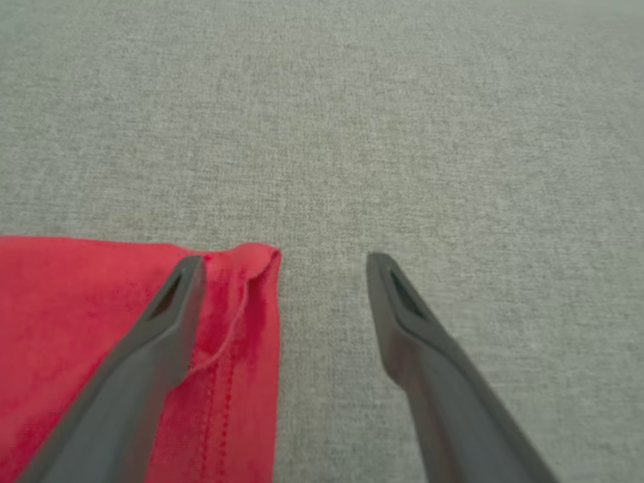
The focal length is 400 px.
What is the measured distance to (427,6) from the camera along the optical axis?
215 mm

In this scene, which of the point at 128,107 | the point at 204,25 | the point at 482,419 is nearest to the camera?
the point at 482,419

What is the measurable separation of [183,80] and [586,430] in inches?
7.02

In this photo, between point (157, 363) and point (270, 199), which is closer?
point (157, 363)

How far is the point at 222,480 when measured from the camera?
0.307 feet

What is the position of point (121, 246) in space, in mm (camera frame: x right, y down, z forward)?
(-60, 2, 115)

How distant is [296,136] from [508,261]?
8.5 cm

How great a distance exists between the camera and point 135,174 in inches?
5.13

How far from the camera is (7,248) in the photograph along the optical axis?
0.349 ft

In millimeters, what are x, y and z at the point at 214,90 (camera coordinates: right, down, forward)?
(-43, -60, 156)

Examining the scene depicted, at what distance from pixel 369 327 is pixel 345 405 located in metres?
0.023

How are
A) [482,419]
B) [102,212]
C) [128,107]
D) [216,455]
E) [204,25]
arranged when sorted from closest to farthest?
[482,419] < [216,455] < [102,212] < [128,107] < [204,25]

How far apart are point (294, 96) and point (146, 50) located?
0.223 ft

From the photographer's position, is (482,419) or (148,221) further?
(148,221)

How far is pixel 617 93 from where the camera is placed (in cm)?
20.1

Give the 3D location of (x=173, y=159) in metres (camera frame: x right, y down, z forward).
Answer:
(-0.052, -0.029, 0.136)

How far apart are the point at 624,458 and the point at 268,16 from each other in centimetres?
21.1

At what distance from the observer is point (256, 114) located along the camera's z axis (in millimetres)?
153

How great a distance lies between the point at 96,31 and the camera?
0.164 meters

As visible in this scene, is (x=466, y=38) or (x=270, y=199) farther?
(x=466, y=38)

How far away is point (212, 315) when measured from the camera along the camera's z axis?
10.9cm

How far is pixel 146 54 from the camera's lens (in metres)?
0.161

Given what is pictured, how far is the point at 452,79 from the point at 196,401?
0.543 feet
